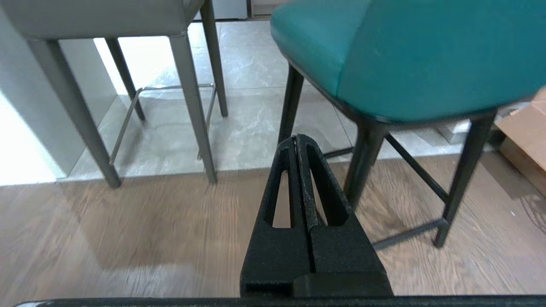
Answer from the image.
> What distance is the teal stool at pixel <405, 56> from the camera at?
That's 30.3 centimetres.
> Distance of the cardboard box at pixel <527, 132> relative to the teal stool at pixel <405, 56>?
About 97.3 centimetres.
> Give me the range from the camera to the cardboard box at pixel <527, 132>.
Its depth is about 94.1 centimetres.
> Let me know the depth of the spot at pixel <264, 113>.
I'd say 132.7 centimetres.
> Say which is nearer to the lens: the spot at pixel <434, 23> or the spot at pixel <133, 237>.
Going with the spot at pixel <434, 23>.
